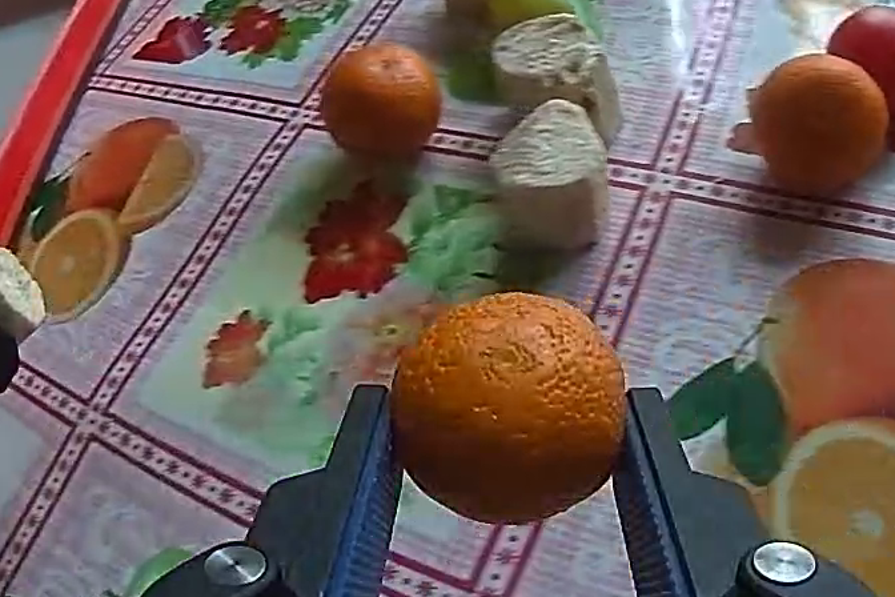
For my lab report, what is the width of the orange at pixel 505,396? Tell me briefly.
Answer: I'd put it at 1.2 inches.
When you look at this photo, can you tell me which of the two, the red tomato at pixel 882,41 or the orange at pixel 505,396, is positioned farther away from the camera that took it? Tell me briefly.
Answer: Looks like the red tomato.
